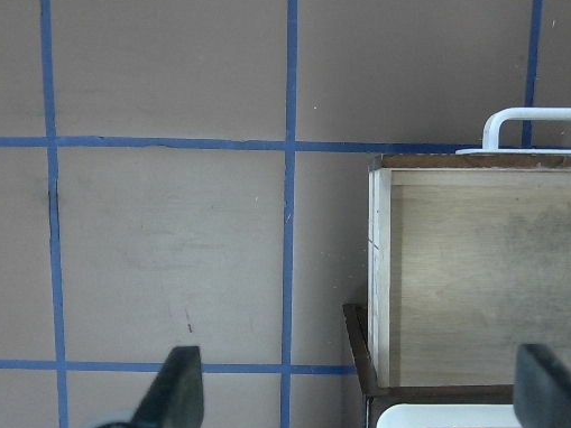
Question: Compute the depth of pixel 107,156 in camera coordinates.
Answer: 54.4 centimetres

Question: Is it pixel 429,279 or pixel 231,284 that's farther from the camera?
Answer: pixel 231,284

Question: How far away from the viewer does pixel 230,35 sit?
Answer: 52.4 centimetres

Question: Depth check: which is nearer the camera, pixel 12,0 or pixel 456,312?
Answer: pixel 456,312

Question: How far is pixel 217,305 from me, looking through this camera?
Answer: 55.6 centimetres

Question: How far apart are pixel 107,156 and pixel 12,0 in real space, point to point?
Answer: 17.3 centimetres

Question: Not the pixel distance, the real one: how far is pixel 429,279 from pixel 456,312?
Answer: 3.5 centimetres

